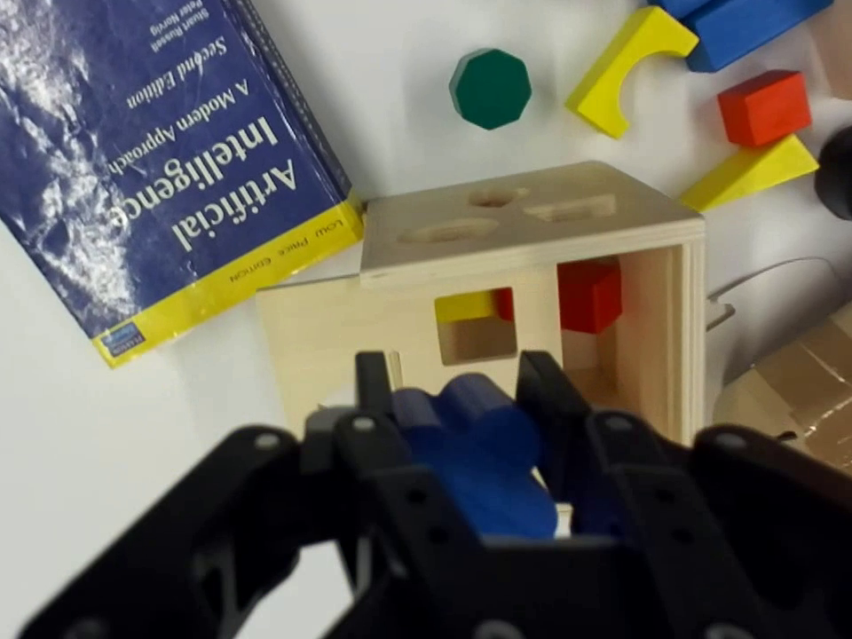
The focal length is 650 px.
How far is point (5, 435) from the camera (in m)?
0.50
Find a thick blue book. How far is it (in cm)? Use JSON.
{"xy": [114, 169], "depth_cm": 36.7}
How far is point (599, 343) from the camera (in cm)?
41.2
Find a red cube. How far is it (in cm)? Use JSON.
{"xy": [764, 107], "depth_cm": 34.9}
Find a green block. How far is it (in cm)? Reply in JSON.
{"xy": [490, 88], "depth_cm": 34.2}
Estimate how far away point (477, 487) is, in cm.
14.9
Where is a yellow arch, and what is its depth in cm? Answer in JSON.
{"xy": [602, 81], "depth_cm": 34.5}
